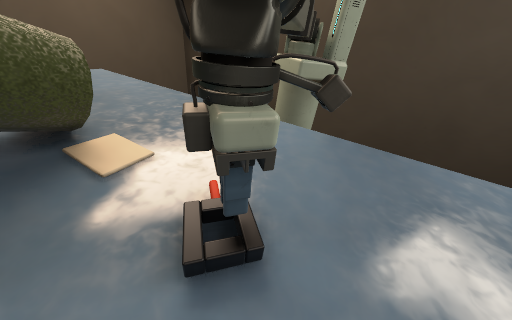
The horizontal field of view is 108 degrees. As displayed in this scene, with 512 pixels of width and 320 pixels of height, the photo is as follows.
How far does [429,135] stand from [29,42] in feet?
8.624

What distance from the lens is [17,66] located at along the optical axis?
292 millimetres

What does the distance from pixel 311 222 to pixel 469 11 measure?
7.536 ft

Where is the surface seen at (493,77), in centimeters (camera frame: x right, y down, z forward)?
(192.3, -66.8, 152.7)

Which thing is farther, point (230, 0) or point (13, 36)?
point (13, 36)

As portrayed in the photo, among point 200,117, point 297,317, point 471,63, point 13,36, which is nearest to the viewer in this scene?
point 200,117

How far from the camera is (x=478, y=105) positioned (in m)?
1.633

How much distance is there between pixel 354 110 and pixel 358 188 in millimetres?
2050

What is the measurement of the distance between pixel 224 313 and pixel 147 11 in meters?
3.014

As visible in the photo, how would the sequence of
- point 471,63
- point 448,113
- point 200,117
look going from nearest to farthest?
point 200,117 < point 471,63 < point 448,113

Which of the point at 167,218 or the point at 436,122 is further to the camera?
the point at 436,122

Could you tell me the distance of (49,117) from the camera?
1.154ft

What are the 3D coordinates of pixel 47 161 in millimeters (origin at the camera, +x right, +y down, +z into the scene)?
(-378, 3, 341)

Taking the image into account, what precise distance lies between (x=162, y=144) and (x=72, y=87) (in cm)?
18.3

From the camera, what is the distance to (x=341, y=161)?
1.501 feet

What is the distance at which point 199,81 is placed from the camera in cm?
14.5

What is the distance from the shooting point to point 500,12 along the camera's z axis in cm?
138.1

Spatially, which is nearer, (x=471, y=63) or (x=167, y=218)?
(x=167, y=218)

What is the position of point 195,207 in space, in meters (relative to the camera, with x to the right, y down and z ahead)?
(-0.081, 0.064, 0.253)

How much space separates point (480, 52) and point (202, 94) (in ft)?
7.943

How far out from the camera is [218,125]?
4.97 inches

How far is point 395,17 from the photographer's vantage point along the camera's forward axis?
1.651 meters

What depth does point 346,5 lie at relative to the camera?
0.833 m
